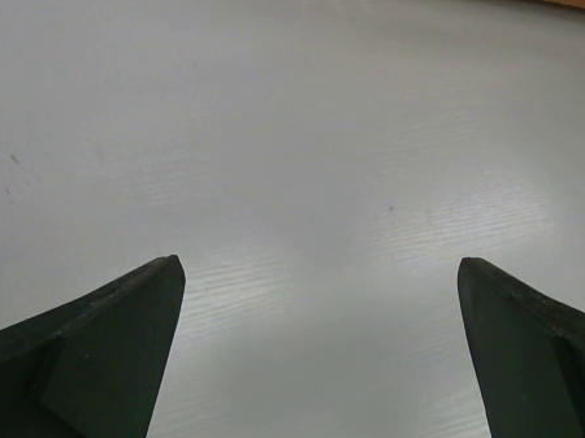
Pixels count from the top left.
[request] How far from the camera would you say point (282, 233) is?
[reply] 35.5 cm
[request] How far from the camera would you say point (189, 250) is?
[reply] 35.1 cm
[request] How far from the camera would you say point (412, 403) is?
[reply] 33.5 cm
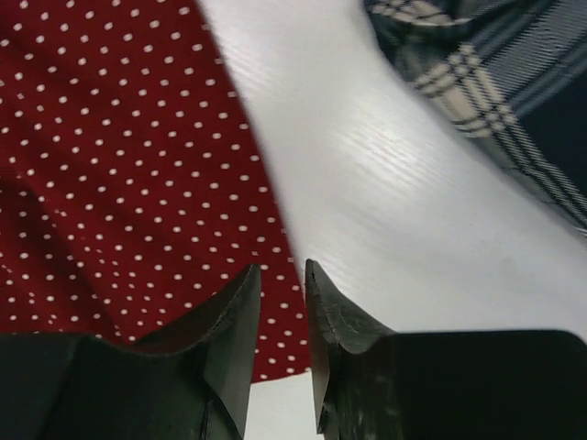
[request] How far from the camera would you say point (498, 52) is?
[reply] 14.2 cm
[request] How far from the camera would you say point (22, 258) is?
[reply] 21.8 cm
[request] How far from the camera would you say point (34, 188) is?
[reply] 21.0 cm
